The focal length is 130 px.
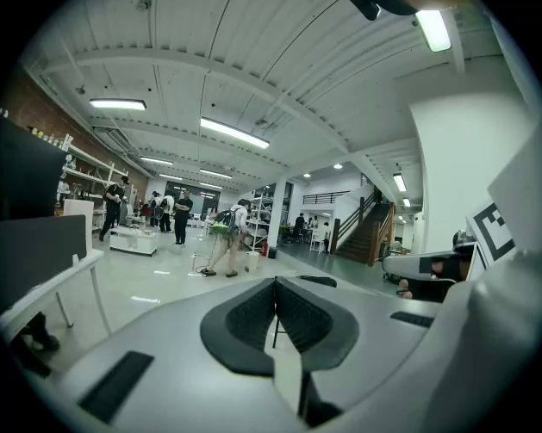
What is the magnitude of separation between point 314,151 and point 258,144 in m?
1.421

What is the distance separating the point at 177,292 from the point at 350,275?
301.8cm

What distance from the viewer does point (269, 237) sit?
4163 millimetres

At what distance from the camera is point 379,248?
3.658 m

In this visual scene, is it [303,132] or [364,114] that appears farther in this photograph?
[303,132]

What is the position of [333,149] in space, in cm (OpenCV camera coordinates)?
(136.6, -146.1, 249.3)

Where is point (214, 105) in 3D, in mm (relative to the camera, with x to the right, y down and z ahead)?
(-938, -1847, 1682)

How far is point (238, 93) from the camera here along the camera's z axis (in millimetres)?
1449

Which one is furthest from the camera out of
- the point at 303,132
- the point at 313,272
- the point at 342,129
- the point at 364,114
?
the point at 313,272

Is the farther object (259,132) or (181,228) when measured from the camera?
(181,228)

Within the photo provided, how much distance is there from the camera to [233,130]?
1765 mm

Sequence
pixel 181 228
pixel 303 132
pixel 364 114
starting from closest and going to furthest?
pixel 364 114
pixel 303 132
pixel 181 228

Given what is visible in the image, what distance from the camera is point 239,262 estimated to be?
10.140ft

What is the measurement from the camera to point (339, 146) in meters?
2.048

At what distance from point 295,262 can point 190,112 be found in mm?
4045

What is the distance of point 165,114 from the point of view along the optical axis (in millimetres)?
1783

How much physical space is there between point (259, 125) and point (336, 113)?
118.4 centimetres

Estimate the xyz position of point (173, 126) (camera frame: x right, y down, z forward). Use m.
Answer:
(-2.188, -2.016, 2.171)

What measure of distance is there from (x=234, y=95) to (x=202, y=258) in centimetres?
329.8

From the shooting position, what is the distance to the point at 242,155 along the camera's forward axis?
3.163 metres

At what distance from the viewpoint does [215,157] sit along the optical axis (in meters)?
3.823

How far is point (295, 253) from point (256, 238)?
4.581 ft

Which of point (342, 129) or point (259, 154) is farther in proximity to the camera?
point (259, 154)
